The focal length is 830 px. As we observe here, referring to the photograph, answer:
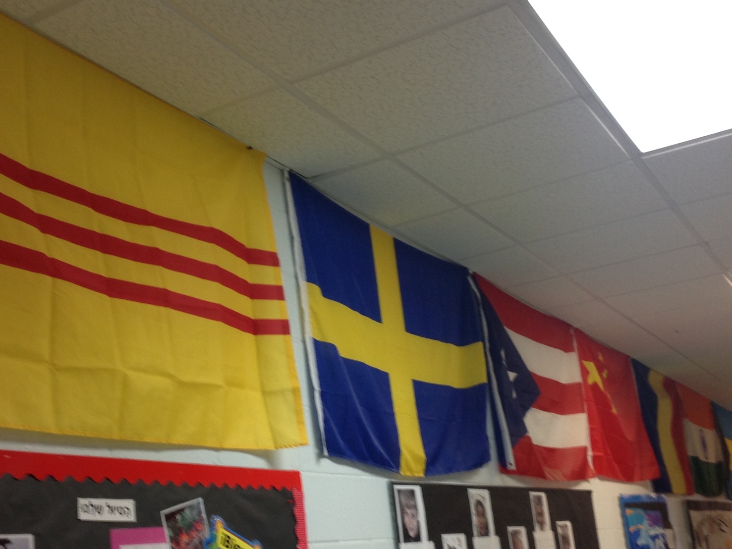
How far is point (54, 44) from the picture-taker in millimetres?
2093

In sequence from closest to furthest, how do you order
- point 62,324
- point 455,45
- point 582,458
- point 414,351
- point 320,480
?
point 62,324 < point 455,45 < point 320,480 < point 414,351 < point 582,458

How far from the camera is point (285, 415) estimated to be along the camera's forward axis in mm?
2481

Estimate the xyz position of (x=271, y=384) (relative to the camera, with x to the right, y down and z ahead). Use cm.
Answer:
(-28, 33, 247)

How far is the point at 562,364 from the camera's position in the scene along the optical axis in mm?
5013

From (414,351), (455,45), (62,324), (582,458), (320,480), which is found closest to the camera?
(62,324)

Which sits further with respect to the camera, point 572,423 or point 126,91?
point 572,423

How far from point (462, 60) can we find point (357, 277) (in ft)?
3.63

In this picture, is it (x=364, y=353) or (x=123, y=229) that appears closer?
(x=123, y=229)

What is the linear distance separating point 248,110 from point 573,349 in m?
3.34

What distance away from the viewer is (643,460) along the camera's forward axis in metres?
5.96

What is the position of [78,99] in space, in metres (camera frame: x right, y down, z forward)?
(-0.75, -0.45, 2.12)

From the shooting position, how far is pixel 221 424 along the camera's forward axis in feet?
7.37

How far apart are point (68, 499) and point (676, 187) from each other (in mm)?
2544

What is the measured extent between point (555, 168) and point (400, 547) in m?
1.50

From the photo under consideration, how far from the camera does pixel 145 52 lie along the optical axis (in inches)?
85.3

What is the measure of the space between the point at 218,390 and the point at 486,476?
6.57 feet

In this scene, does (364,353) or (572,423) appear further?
(572,423)

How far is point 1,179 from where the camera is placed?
5.95ft

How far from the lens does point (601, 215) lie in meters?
3.56

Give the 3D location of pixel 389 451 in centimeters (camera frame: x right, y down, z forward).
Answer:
(8, 65, 305)

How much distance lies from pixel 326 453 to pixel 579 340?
3.13 meters

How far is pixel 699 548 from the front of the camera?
6899 mm
